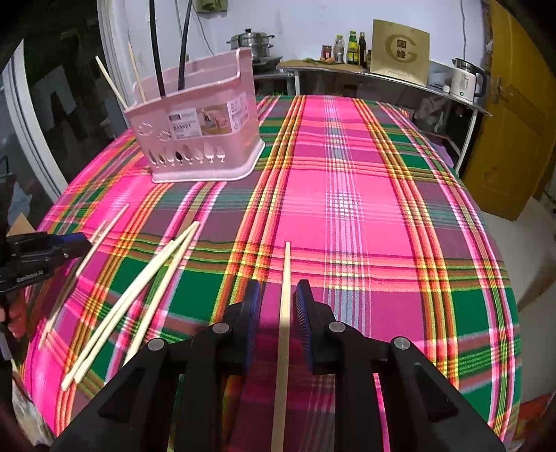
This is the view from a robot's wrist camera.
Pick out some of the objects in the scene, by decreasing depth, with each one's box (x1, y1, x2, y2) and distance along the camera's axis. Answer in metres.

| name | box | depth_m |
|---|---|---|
| pink plastic basket | [125, 48, 265, 182] | 0.187 |
| wooden chopstick | [124, 221, 199, 364] | 0.116 |
| wooden chopstick | [270, 242, 291, 452] | 0.112 |

